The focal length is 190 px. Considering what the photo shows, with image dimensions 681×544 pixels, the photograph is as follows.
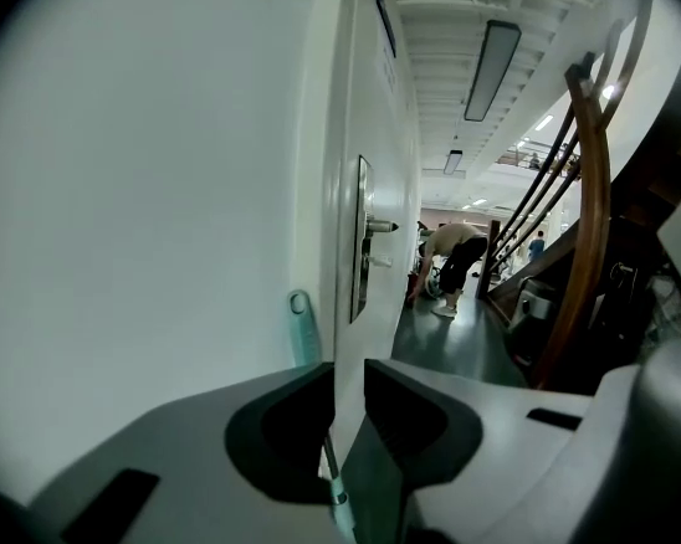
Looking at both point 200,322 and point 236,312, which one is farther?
point 236,312

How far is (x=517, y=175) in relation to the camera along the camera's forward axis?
9.848ft

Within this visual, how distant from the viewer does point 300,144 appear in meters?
0.16

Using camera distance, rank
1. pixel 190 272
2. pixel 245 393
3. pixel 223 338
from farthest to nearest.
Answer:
1. pixel 223 338
2. pixel 190 272
3. pixel 245 393

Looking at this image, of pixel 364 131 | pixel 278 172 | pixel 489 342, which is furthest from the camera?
pixel 489 342

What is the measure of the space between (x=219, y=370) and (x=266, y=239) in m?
0.12

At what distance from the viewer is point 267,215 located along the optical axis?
0.490ft

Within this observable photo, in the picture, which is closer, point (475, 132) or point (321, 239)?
point (321, 239)

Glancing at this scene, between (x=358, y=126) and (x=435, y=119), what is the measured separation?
270.5 cm

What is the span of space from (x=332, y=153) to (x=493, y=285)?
3.43 meters

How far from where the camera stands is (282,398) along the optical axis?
0.228 feet

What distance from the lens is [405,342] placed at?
1.66m

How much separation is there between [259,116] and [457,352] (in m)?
1.97

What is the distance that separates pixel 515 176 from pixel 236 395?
18.260 ft

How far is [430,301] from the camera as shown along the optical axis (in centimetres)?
249.0

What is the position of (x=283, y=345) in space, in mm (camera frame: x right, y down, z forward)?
(-62, 80, 194)

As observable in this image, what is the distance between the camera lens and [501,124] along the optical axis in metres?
1.54

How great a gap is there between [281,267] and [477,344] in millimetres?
2090

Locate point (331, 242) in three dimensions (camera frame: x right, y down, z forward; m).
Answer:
(-0.011, -0.033, 0.212)

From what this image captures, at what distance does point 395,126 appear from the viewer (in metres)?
0.57

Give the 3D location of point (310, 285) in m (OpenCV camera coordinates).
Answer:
(-0.032, 0.014, 0.196)

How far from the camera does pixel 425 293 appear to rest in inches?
104.44
